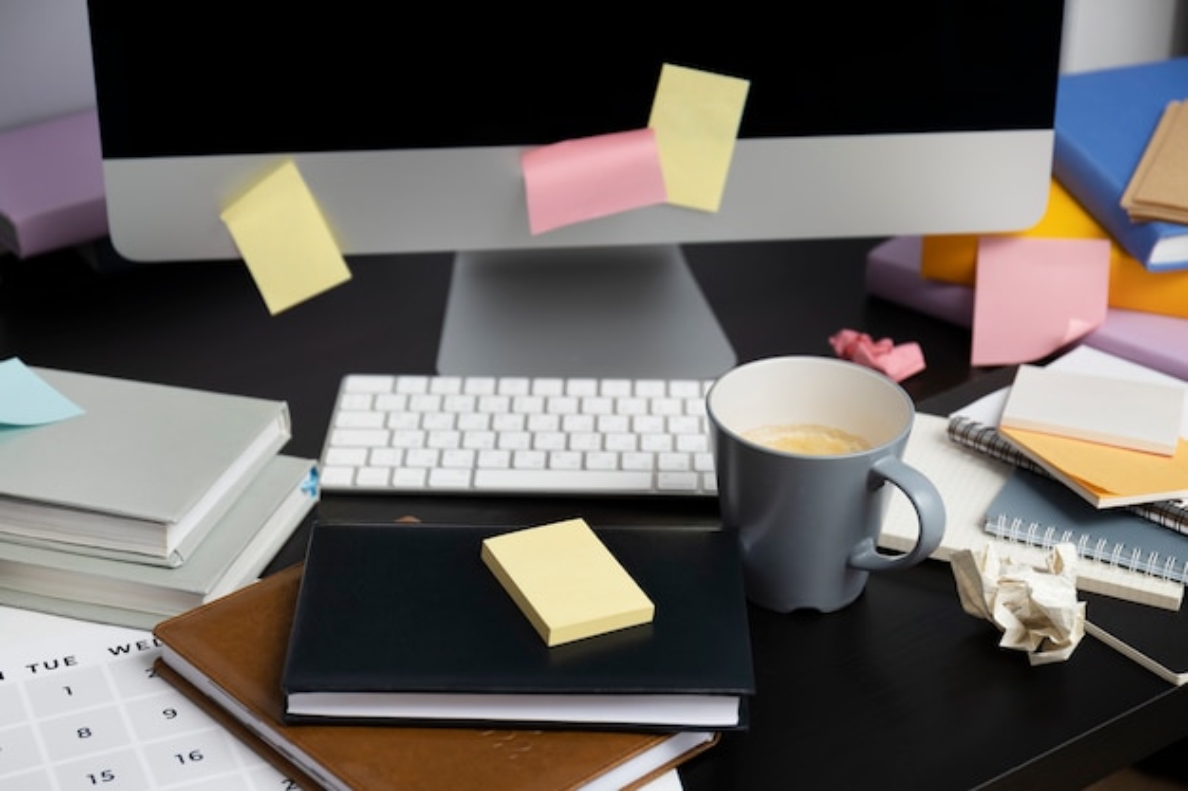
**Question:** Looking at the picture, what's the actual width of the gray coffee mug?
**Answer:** ~4.9 inches

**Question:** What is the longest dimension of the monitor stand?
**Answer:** ~6.5 inches

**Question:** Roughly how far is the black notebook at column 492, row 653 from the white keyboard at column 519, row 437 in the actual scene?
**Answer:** ~8.9 inches

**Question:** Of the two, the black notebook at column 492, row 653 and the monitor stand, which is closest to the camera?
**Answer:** The black notebook

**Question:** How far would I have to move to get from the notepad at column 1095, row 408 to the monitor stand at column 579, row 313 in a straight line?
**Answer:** ~12.7 inches

